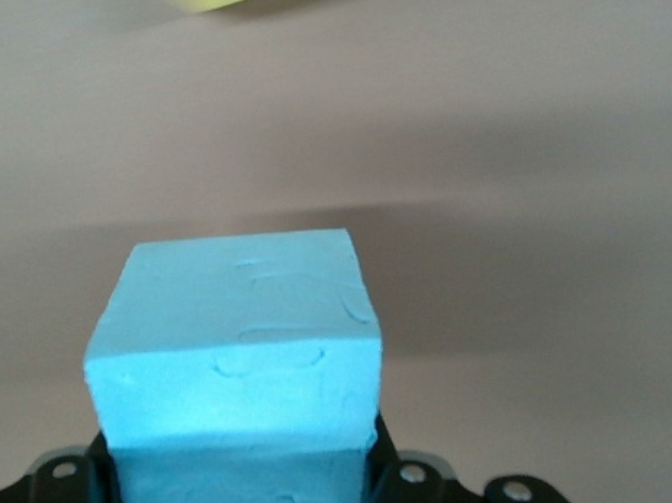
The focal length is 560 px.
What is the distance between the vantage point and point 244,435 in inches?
4.73

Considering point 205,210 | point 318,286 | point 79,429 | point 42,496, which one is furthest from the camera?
point 79,429

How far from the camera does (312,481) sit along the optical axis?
0.415ft

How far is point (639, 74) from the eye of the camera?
0.822 ft

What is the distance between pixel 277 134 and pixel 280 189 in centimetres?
2.6

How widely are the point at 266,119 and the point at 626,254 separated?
18.1 centimetres

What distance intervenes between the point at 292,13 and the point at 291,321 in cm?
16.6

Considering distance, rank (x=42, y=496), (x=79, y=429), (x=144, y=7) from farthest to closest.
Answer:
(x=79, y=429) → (x=144, y=7) → (x=42, y=496)

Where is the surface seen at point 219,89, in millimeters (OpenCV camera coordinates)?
(-52, -73, 244)

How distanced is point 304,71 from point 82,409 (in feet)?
0.684

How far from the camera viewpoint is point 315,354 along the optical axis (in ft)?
0.370

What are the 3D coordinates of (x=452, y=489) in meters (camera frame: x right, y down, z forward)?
(0.024, 0.049, 0.121)

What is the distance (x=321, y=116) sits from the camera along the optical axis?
250mm

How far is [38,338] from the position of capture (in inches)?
10.97

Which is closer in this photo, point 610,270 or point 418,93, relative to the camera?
point 418,93

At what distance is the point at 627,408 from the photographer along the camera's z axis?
301 millimetres

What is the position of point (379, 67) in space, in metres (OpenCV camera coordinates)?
(0.019, -0.081, 0.245)

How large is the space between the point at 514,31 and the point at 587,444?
0.696ft

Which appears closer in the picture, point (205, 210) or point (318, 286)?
point (318, 286)

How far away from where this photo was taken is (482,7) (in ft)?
0.784

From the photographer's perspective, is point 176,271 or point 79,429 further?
point 79,429

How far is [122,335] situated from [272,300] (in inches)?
1.29

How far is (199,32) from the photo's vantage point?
0.236m
